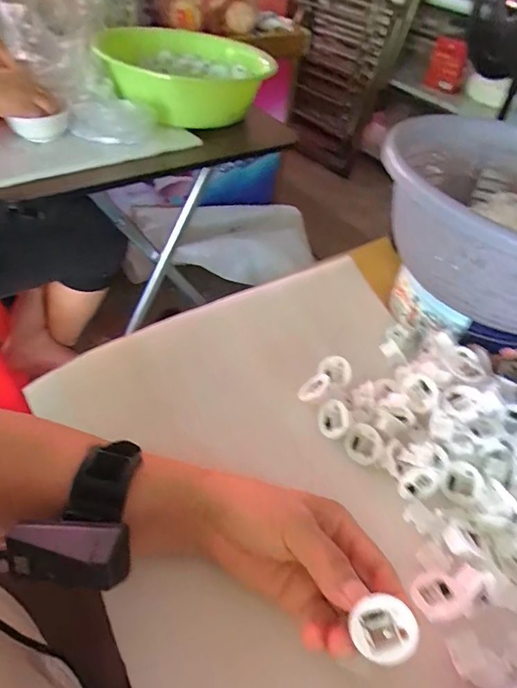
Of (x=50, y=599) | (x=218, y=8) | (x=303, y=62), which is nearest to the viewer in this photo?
(x=50, y=599)

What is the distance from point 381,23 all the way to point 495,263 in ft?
6.544

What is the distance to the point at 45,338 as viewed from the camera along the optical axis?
106.8cm

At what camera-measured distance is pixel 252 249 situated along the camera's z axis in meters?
1.495

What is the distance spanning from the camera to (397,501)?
0.352m

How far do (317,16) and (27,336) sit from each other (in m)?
2.183

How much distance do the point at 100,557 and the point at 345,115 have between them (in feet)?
8.192

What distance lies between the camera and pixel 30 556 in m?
0.256

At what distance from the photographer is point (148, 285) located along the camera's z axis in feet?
3.298

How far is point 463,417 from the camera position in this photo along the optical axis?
1.203ft

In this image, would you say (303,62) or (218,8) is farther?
(303,62)

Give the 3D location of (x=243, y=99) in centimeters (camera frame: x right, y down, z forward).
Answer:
(-3.0, -49.2, 88.6)

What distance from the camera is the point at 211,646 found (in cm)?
27.1

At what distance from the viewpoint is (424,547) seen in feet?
1.080

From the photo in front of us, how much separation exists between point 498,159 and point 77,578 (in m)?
0.555

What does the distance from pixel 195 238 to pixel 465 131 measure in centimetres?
111.8

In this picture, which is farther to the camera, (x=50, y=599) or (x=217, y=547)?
(x=50, y=599)

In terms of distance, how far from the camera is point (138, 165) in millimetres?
768

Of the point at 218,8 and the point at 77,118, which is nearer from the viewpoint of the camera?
the point at 77,118

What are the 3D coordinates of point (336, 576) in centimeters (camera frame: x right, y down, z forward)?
(4.3, 12.7, 24.1)

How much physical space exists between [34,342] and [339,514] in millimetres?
991

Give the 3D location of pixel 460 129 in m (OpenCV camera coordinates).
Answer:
(0.217, -0.231, 0.474)

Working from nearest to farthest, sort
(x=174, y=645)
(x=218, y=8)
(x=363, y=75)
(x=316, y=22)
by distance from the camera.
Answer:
(x=174, y=645)
(x=218, y=8)
(x=363, y=75)
(x=316, y=22)
